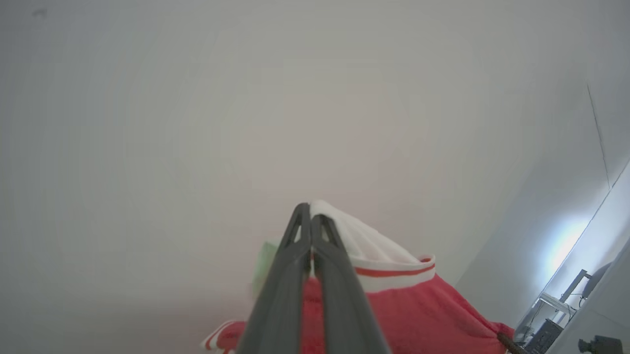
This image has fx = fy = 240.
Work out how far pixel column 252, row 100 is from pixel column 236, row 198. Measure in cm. 11.6
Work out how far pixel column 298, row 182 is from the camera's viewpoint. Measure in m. 0.311
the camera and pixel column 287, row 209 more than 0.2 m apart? yes
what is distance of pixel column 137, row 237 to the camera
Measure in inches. 10.6
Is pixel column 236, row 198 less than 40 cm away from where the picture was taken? yes
